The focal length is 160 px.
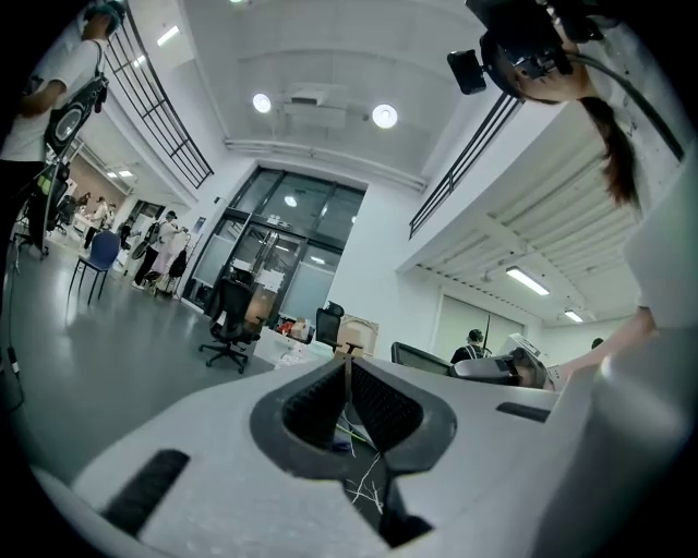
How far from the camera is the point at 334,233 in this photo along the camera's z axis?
148.40 inches

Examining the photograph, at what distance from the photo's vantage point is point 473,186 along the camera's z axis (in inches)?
52.31

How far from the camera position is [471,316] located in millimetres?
3427

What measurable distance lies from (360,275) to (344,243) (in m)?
0.91

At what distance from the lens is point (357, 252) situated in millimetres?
3395

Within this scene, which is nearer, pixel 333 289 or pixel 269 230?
pixel 333 289

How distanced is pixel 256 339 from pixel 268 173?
4773 millimetres

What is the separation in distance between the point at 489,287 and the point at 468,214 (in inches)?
105.46

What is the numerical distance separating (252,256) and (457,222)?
403.4cm

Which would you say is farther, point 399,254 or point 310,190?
point 310,190

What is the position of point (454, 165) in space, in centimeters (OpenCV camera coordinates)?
(169.7, -182.9, 209.0)

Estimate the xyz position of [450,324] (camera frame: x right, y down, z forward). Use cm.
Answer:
(232.0, 106.8, 334.3)

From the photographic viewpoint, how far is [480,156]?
149.0 centimetres

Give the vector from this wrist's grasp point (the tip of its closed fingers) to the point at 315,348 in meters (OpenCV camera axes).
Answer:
(-0.113, 0.168, 0.375)

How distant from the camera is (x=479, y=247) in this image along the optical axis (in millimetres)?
2138

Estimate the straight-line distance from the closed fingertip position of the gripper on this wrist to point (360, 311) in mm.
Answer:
3073

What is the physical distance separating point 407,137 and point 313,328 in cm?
446.4

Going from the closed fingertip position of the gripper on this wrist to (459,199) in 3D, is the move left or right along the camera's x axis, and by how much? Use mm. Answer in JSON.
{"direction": "right", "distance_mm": 1263}

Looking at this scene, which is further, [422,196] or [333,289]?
[422,196]

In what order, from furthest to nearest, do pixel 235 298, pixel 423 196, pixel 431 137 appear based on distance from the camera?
pixel 423 196
pixel 431 137
pixel 235 298

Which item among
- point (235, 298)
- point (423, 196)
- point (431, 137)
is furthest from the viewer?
point (423, 196)

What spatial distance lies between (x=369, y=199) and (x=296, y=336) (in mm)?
3367

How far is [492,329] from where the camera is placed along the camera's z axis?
338.9 cm

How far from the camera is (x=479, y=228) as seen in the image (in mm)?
1787

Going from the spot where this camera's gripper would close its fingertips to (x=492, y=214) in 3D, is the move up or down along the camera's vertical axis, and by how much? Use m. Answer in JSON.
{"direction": "up", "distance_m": 0.798}

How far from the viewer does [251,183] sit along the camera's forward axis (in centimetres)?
408.4

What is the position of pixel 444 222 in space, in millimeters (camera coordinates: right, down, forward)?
(1212, -702, 1875)
